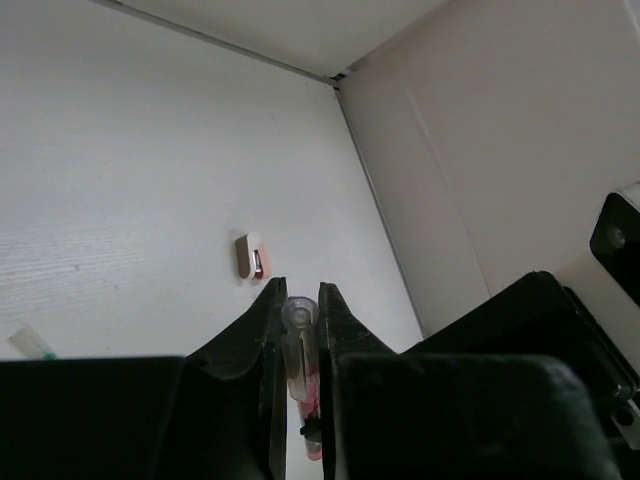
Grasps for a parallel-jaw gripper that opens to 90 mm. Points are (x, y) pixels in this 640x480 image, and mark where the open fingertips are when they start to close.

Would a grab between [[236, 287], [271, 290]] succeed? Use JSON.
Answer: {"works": false, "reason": "misses"}

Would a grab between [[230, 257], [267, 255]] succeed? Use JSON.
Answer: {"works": true}

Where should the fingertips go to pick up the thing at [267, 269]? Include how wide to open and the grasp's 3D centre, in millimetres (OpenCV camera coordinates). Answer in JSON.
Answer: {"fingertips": [[234, 228], [248, 288]], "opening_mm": 85, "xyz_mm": [-111, 18, 530]}

